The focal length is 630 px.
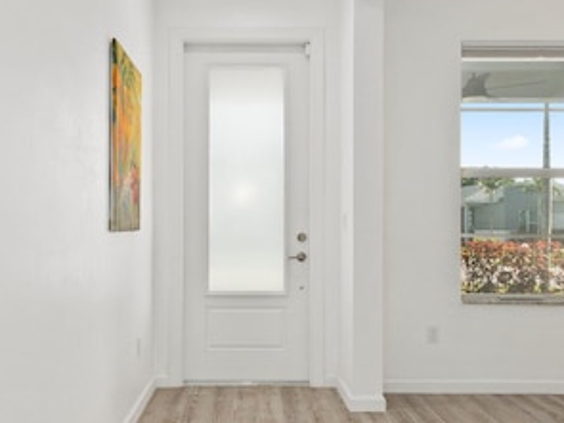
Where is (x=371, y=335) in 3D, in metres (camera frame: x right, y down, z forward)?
(0.52, 0.73, 3.75)

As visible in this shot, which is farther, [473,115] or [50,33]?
[473,115]

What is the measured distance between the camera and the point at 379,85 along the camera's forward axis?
378 cm

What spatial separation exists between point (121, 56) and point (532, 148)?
282 cm

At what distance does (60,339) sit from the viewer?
6.70 ft

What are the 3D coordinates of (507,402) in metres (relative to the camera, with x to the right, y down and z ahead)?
(1.40, 1.19, 4.02)

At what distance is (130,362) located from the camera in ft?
10.9

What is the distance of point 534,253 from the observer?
14.3ft

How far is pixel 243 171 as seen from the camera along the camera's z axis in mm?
4305

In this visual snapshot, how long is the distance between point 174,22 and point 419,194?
77.4 inches

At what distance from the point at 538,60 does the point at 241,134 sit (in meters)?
2.03

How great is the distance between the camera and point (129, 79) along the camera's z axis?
318 cm

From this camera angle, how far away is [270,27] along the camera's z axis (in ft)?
13.8

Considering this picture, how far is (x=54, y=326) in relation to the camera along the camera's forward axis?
1980mm

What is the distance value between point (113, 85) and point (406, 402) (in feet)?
8.47

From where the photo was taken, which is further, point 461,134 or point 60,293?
point 461,134

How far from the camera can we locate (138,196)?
3.52m

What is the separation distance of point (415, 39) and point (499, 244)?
147 centimetres

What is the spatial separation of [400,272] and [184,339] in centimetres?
151

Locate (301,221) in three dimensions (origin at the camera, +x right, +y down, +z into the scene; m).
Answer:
(0.12, 0.07, 4.32)

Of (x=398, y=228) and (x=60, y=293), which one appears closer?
(x=60, y=293)
